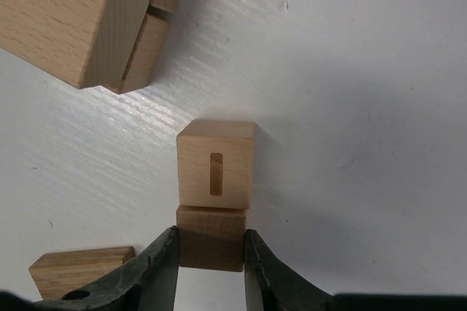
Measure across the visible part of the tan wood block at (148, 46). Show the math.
Physical size ≈ 3.3 cm
Endpoints: (122, 92), (164, 20)
Size in pixels = √((164 - 122)² + (92 - 20)²) = 83 px
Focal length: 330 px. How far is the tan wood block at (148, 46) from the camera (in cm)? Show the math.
Depth = focal length · physical size / size in pixels = 330 · 3.3 / 83 = 13.1 cm
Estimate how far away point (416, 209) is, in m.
0.157
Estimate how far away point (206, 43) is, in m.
0.138
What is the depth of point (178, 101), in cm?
14.9
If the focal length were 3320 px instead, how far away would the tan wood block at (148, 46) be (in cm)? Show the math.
Depth = focal length · physical size / size in pixels = 3320 · 3.3 / 83 = 132.0 cm
